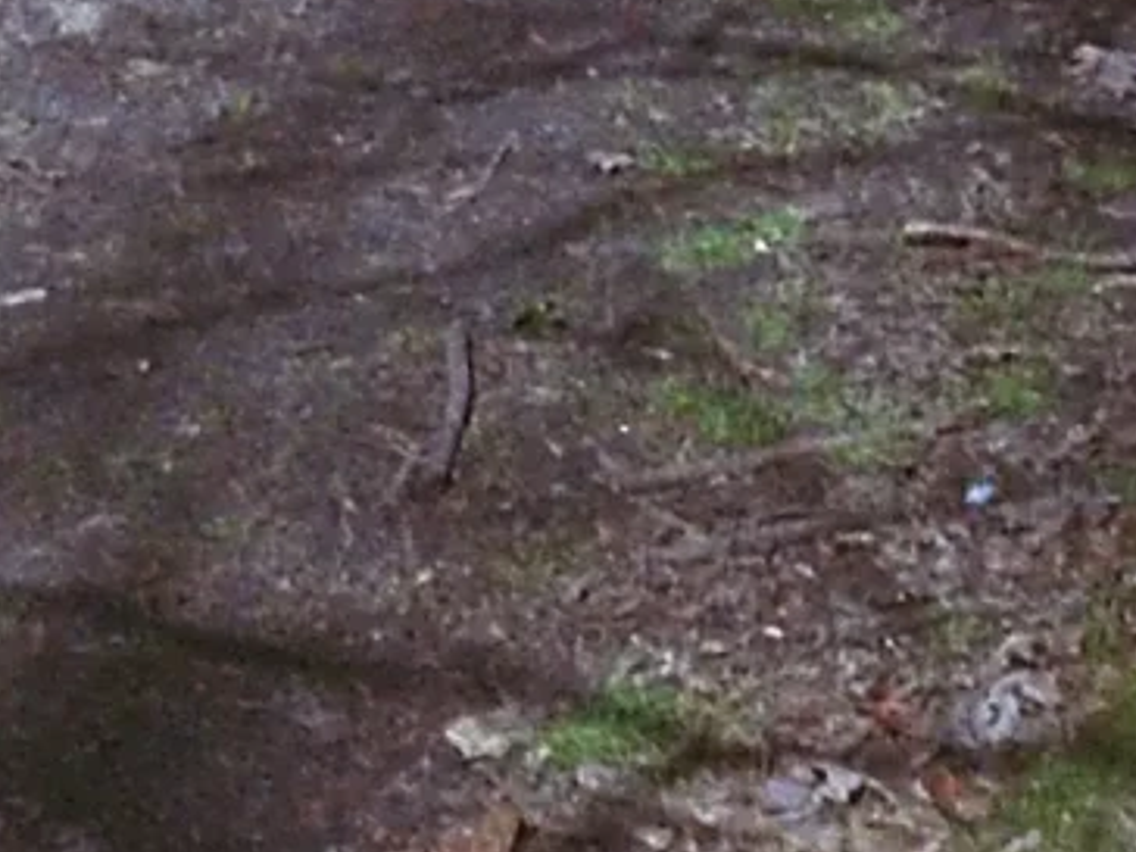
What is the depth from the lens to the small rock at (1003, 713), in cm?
358.8
